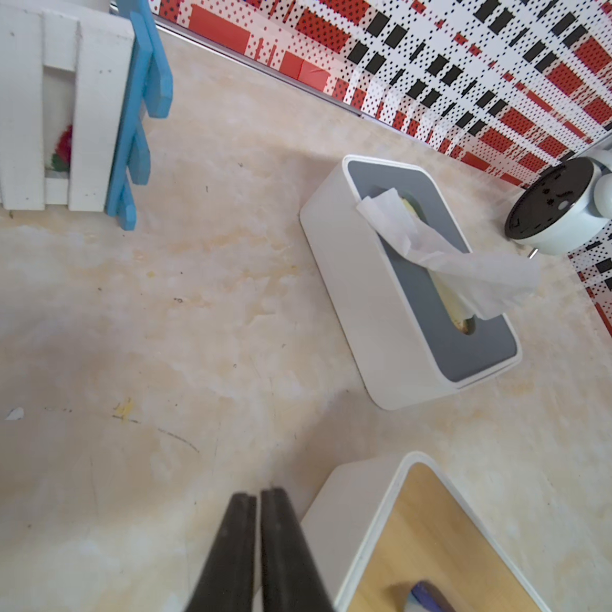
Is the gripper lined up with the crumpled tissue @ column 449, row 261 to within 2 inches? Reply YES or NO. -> NO
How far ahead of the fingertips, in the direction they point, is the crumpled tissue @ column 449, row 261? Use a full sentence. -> Moving straight along its axis, the tool tip reaches the level of the crumpled tissue @ column 449, row 261 after 155 millimeters.
